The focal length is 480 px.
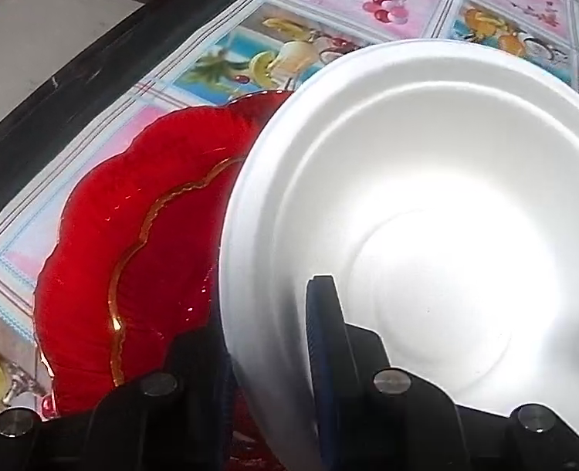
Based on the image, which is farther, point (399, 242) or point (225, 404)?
point (399, 242)

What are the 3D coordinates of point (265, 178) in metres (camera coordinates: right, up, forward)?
(-0.005, 0.013, 0.109)

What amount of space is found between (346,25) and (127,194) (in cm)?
24.1

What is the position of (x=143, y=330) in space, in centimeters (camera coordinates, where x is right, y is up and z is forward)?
(-5.3, -3.6, 17.0)

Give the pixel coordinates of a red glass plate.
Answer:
(133, 249)

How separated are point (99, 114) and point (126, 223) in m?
0.107

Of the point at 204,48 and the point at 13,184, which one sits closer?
the point at 13,184

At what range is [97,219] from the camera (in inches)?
6.96

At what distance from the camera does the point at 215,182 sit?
20.7cm

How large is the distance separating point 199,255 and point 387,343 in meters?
0.089

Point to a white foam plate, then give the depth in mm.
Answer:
(451, 232), 151 mm

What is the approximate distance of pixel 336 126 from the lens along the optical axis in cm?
12.2

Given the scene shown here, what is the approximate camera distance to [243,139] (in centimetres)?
21.7

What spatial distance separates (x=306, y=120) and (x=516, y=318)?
3.83 inches

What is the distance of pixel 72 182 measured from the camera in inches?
9.07

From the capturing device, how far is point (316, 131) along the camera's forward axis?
4.67 inches

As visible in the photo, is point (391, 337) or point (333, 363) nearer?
point (333, 363)

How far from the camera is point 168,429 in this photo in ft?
0.247

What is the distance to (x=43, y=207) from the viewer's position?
0.219 metres
